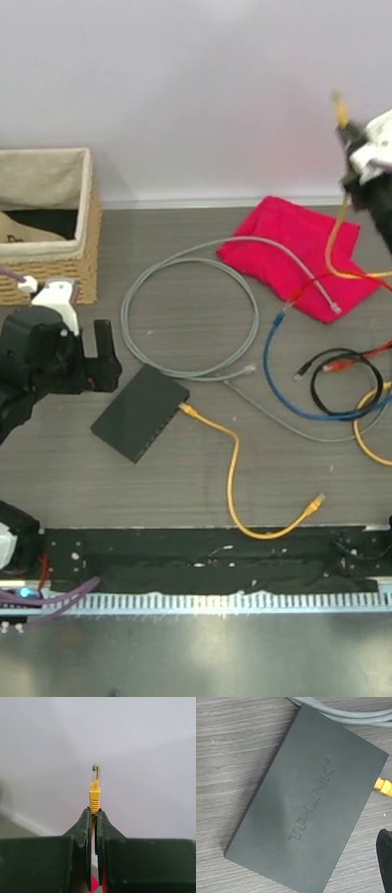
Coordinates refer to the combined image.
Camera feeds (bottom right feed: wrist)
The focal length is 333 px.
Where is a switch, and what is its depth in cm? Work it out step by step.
Position in the image: (309, 802)
Opposite edges: (269, 879), (345, 728)
Span in pixels = √((345 − 269)² + (879 − 728)²) = 169 px
True span ≈ 15.7 cm
Distance = focal length × true span / span in pixels = 333 × 15.7 / 169 = 30.9 cm
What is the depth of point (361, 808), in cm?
32.0
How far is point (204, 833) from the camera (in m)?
0.312
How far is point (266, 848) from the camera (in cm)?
30.1
